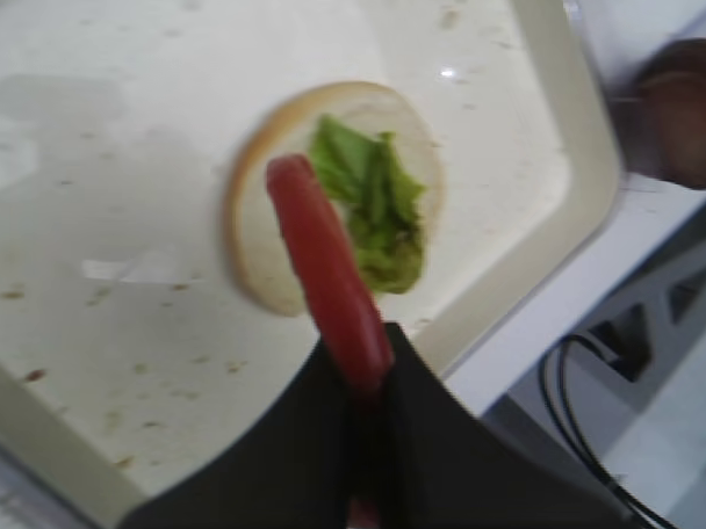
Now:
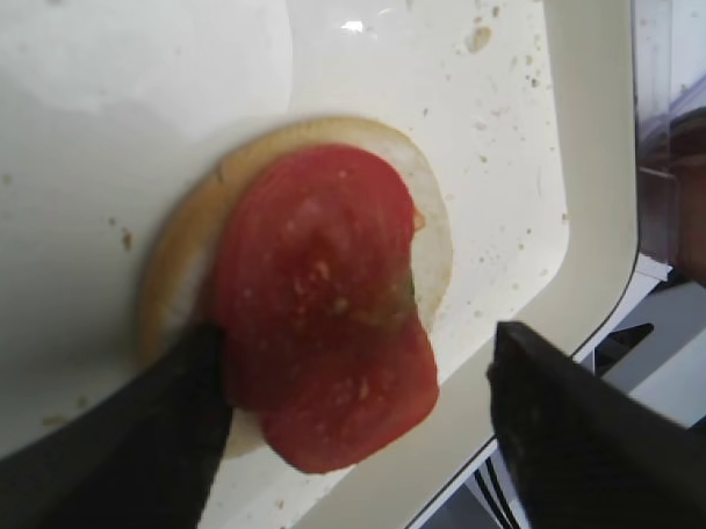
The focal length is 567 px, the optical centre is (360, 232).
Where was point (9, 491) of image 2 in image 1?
on the gripper
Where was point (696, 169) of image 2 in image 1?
[652, 94]
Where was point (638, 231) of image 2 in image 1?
[618, 152]
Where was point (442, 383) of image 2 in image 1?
[468, 287]
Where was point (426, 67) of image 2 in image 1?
[407, 42]
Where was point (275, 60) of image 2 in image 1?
[298, 48]
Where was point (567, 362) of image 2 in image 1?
on the gripper
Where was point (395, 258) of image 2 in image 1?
[383, 163]
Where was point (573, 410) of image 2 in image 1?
on the gripper
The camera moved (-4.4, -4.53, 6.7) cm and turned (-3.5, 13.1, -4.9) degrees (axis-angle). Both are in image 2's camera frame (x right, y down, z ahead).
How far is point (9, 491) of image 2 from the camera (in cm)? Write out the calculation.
In image 1: it moves with the camera, so can't triangulate
Depth by eye ≈ 6.1 cm
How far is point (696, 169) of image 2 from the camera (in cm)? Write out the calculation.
In image 1: (652, 94)
Lens distortion: small
Without the rotation = (652, 94) rotated by (3.5, -13.1, 4.9) degrees = (517, 89)
Disparity in x = 517 - 696 = -179 px
Pixels from centre = 517 - 360 = 157 px
Depth = (focal length × move right - pixels from centre × move ahead) / disparity = (567 × (-4.4) - 157 × 6.7) / (-179) = (-2494.8 - 1051.9) / (-179) = -3546.7 / (-179) = 19.8 cm
